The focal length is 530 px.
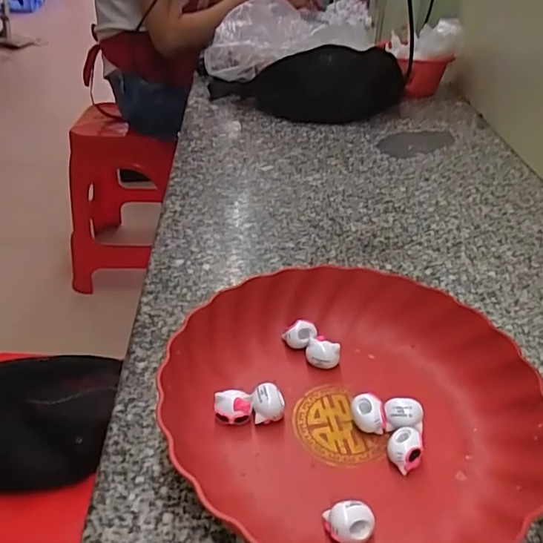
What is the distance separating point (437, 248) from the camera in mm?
576

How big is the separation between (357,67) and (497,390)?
2.273 feet

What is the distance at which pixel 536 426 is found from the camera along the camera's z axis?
330 millimetres

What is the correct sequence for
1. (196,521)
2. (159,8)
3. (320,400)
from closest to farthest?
(196,521), (320,400), (159,8)

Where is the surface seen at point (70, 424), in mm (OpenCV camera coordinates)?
(-238, 181, 628)

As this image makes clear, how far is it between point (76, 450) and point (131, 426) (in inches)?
11.48

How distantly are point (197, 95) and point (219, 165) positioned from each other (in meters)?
0.351

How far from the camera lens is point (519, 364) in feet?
1.200

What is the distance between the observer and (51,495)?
1.941 ft

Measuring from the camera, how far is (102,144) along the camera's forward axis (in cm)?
160.0

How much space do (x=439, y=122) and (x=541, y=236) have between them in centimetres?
39.8

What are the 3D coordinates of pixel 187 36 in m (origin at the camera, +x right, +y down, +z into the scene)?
(-0.221, -0.615, 1.395)

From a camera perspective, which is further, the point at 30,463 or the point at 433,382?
the point at 30,463

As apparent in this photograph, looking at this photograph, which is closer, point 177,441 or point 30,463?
point 177,441

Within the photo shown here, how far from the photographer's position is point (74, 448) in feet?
2.001

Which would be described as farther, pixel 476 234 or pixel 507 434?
pixel 476 234

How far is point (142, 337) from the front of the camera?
441 millimetres

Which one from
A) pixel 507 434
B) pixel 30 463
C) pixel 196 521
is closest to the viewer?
pixel 196 521

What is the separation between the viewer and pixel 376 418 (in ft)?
1.163

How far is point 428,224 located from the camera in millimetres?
619

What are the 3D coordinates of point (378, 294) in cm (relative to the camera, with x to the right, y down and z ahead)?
(8.9, 1.9, 44.0)

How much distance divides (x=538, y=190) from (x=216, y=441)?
0.570m

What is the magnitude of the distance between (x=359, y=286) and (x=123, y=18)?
1.164 meters
